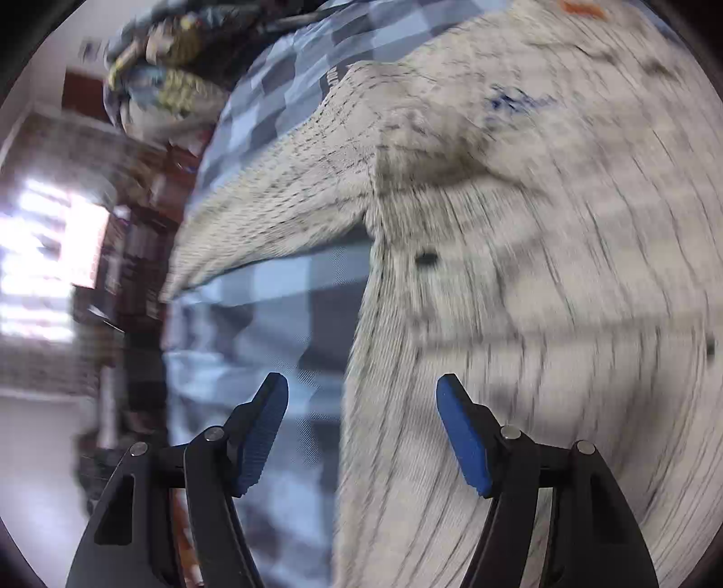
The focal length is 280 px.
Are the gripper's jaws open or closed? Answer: The gripper's jaws are open, with a gap between them.
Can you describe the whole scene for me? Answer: A cream garment with thin dark stripes is spread over blue and grey checked fabric, with a sleeve reaching out to the left. A black gripper with blue pads comes in from the bottom of the view. On the left, the blurry background has a bright window and some cluttered items.
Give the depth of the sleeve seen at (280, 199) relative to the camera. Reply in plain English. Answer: Close to 0.242 metres.
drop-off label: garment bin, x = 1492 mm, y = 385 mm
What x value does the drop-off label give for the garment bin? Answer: 1492 mm
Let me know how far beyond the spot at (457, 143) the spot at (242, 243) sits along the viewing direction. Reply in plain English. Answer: 0.115 metres.
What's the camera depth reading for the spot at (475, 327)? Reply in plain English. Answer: 0.138 metres, roughly.
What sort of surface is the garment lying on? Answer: Blue and grey checked fabric, like bedding
